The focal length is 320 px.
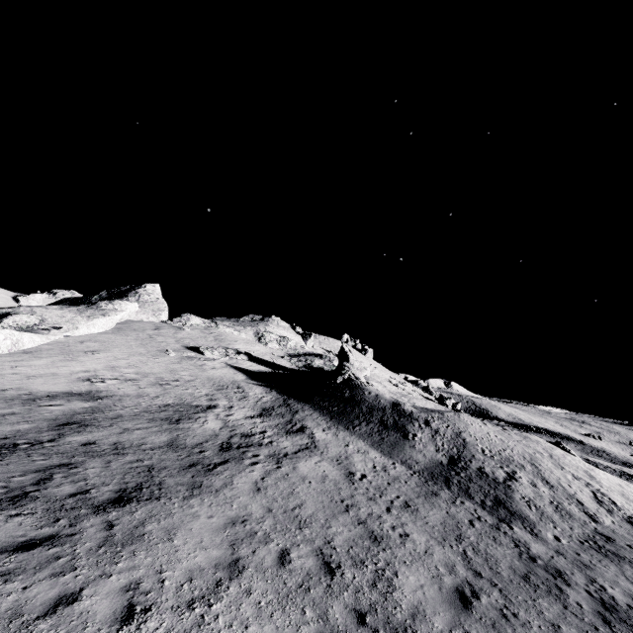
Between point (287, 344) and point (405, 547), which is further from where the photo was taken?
point (287, 344)

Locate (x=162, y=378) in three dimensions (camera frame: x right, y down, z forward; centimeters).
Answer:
(-1122, 451, 2309)

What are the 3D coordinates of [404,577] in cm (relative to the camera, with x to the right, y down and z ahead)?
(208, 620, 753)

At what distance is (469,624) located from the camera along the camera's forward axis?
6.38 metres

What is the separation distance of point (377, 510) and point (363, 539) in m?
2.13

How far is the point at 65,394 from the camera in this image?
16.3 metres

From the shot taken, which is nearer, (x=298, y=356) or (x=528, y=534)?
(x=528, y=534)

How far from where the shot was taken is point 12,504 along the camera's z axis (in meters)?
7.43

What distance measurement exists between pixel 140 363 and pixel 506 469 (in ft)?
83.6

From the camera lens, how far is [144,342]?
30406 millimetres

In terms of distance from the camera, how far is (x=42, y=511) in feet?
24.3

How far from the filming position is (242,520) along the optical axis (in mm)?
8672

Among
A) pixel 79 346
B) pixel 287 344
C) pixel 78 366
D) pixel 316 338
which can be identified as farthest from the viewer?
pixel 316 338

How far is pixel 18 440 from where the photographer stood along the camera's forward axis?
11047 mm

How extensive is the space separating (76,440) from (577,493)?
22.9 meters

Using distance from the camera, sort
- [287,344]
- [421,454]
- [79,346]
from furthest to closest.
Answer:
[287,344] > [79,346] > [421,454]

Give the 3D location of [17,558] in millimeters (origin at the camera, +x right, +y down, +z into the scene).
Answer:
(-5502, 4447, 5820)

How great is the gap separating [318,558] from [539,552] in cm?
755

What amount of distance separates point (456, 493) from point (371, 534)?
21.4ft

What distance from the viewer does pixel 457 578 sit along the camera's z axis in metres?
7.90

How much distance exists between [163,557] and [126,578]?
0.85 metres

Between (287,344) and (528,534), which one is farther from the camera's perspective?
(287,344)

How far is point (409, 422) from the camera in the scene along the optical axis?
2094 cm
